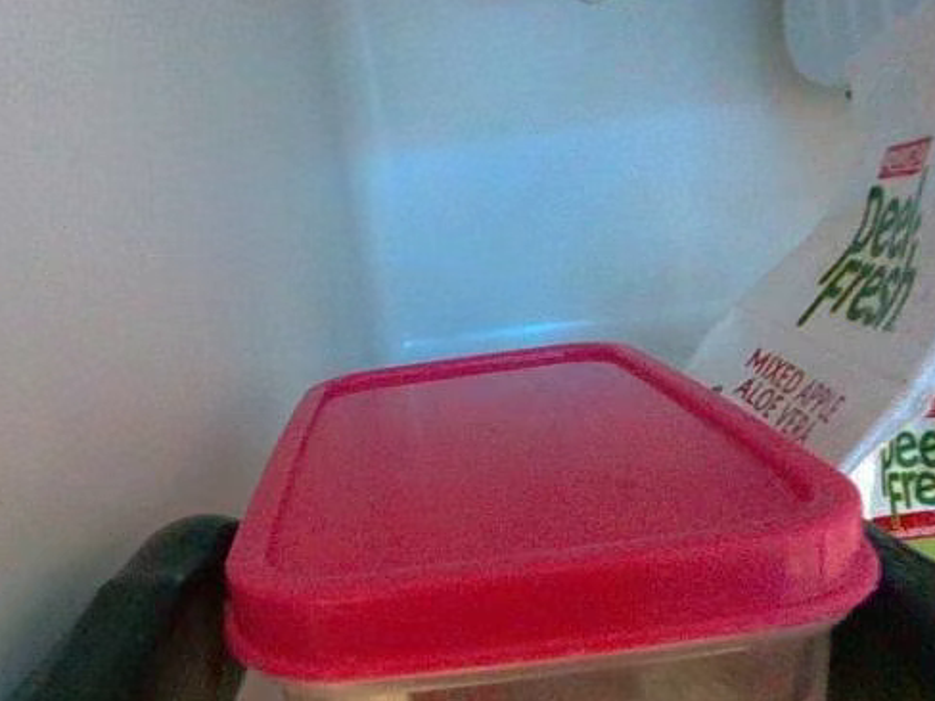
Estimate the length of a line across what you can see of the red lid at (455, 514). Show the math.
Actual span ≈ 5.9 cm
Edges: (234, 542), (829, 468)
Span in the image = sqrt((829 - 234)^2 + (542 - 468)^2) = 600 px
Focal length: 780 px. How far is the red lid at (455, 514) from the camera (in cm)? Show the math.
Depth = focal length * actual span / span in the image = 780 * 5.9 / 600 = 7.7 cm
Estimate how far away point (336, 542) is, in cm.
7.6
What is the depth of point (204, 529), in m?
0.083
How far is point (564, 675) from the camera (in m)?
0.066
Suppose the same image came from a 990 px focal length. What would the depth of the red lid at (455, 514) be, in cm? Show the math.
Depth = focal length * actual span / span in the image = 990 * 5.9 / 600 = 9.7 cm
